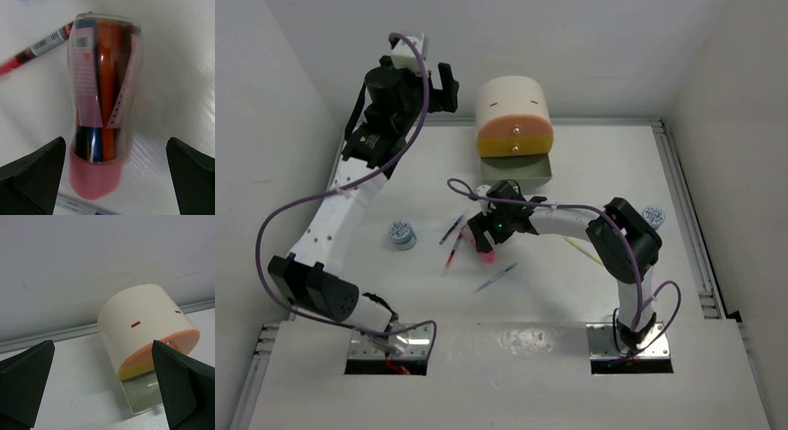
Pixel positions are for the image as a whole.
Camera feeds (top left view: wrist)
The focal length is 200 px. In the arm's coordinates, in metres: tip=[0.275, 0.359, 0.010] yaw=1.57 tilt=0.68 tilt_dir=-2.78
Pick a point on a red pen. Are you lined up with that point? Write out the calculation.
Red pen: at (29, 52)
Where the gripper would land, going straight down: (115, 142)
Offset right in the image ≈ -0.083 m
Offset up in the image ≈ 0.068 m
Image right, in the arm's axes = (cos(yaw), sin(yaw)) = (cos(1.57), sin(1.57)) = (0.001, 1.000)
Image up, in the arm's axes = (-sin(yaw), cos(yaw)) = (-1.000, 0.001)
Move = offset right × image right + offset up × image up = -0.083 × (0.001, 1.000) + 0.068 × (-1.000, 0.001) = (-0.068, -0.083) m
New position = tip + move = (0.275, 0.359) + (-0.068, -0.083) = (0.207, 0.276) m
Distance to move = √((-0.068)² + (-0.083)²) = 0.107 m
Lined up (within 0.02 m)? 0.107 ≥ 0.02, so no
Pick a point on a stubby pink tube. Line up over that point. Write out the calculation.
Stubby pink tube: at (100, 105)
Where the gripper would land, going straight down: (115, 142)
Offset right in the image ≈ -0.003 m
Offset up in the image ≈ 0.031 m
Image right, in the arm's axes = (cos(yaw), sin(yaw)) = (cos(1.57), sin(1.57)) = (0.001, 1.000)
Image up, in the arm's axes = (-sin(yaw), cos(yaw)) = (-1.000, 0.001)
Move = offset right × image right + offset up × image up = -0.003 × (0.001, 1.000) + 0.031 × (-1.000, 0.001) = (-0.031, -0.003) m
New position = tip + move = (0.275, 0.359) + (-0.031, -0.003) = (0.244, 0.356) m
Distance to move = √((-0.031)² + (-0.003)²) = 0.031 m
Lined up before moving (within 0.02 m)? 0.031 ≥ 0.02, so no
